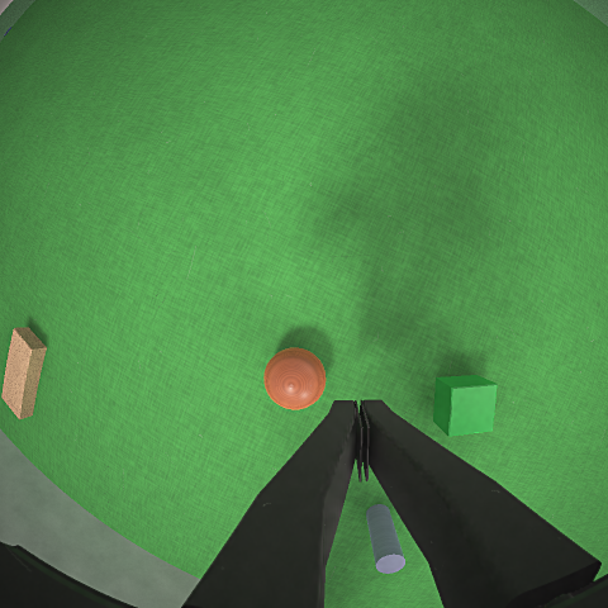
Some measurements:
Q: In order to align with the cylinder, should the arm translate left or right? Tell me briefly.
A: Confirmed: right.
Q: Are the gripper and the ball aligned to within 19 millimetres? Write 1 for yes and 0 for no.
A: 0
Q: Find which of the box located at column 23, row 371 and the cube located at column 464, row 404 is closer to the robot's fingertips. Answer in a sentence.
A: That's the cube.
